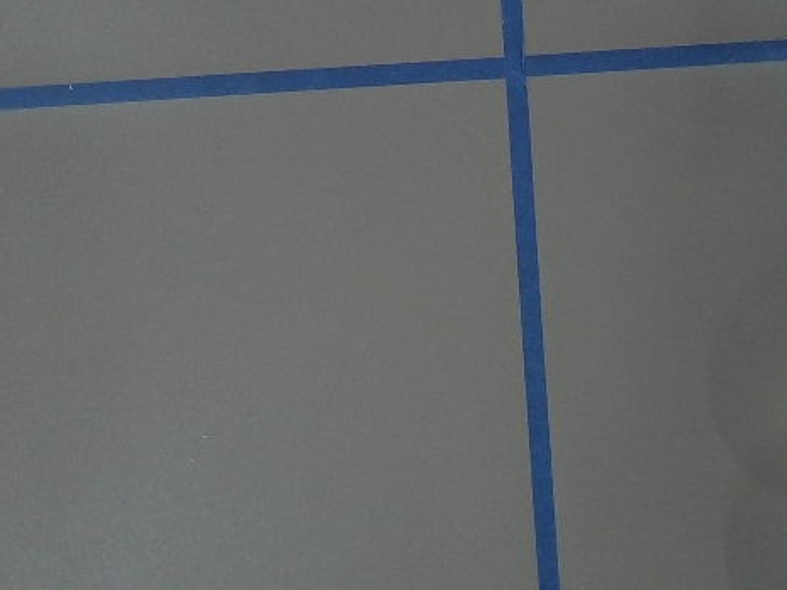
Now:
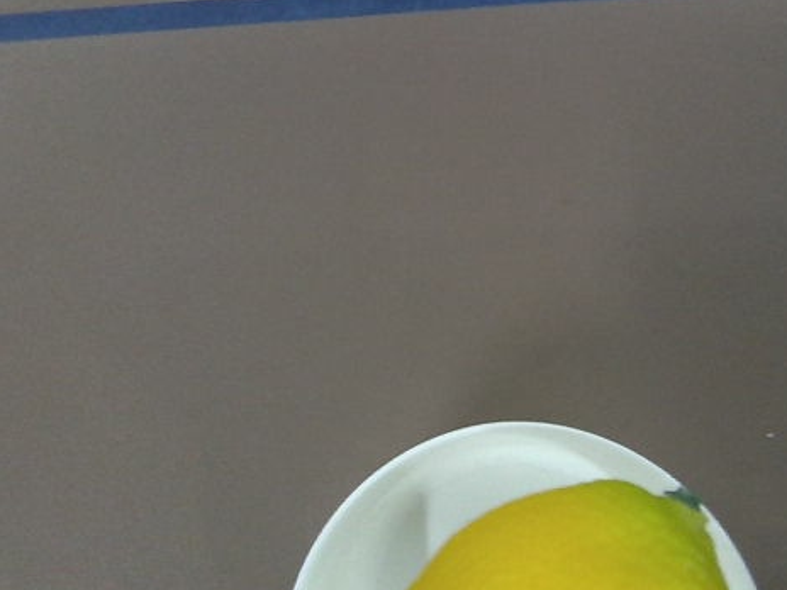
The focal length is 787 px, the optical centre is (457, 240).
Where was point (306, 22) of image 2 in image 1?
[776, 63]
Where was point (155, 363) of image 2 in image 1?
[678, 304]
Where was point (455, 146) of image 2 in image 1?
out of view
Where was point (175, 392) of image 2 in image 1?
[693, 322]
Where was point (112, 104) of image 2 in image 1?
[639, 122]
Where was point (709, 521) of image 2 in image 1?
out of view
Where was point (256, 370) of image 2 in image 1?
[748, 307]
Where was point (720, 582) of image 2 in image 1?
out of view
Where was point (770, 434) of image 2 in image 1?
out of view
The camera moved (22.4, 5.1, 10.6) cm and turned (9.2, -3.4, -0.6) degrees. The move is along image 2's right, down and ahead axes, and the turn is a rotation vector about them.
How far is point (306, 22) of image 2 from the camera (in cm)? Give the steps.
In image 1: (776, 63)
Lens distortion: small
With the camera's turn undone = (776, 63) rotated by (-9.2, 3.4, 0.6) degrees = (825, 193)
Shift in x = 825 - 306 = 519 px
Pixels from centre = 825 - 457 = 368 px
Depth = (focal length * move right - pixels from centre * move ahead) / shift = (787 * 22.4 - 368 * 10.6) / 519 = (17628.8 - 3900.8) / 519 = 13728 / 519 = 26.5 cm
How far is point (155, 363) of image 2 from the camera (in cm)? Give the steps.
In image 1: (678, 304)
Lens distortion: small
With the camera's turn undone = (678, 304) rotated by (-9.2, 3.4, 0.6) degrees = (735, 439)
Shift in x = 735 - 155 = 580 px
Pixels from centre = 735 - 457 = 278 px
Depth = (focal length * move right - pixels from centre * move ahead) / shift = (787 * 22.4 - 278 * 10.6) / 580 = (17628.8 - 2946.8) / 580 = 14682 / 580 = 25.3 cm
